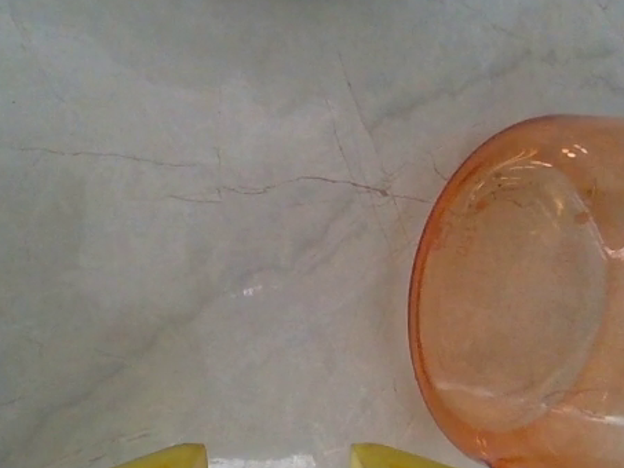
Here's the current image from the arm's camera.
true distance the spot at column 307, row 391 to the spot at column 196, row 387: 3.0 cm
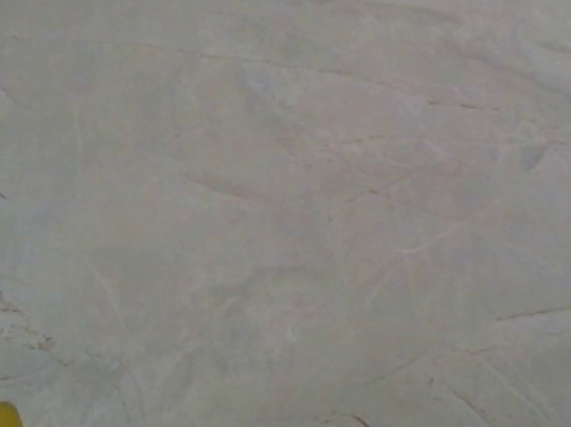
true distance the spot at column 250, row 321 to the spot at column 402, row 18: 11.9 cm
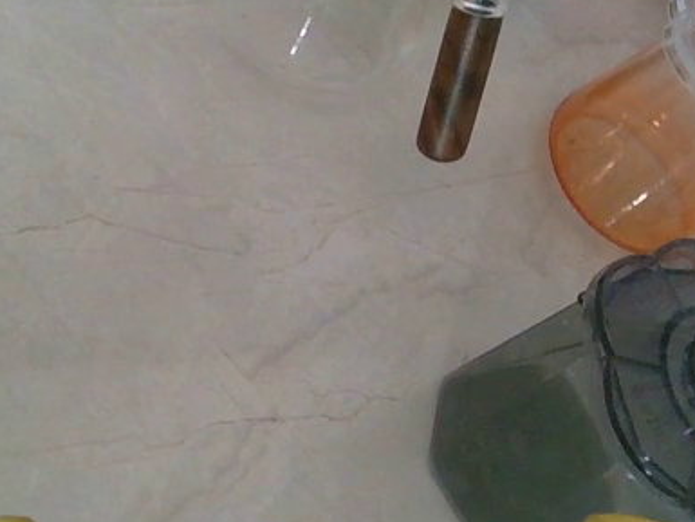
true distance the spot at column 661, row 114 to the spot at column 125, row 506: 27.5 cm
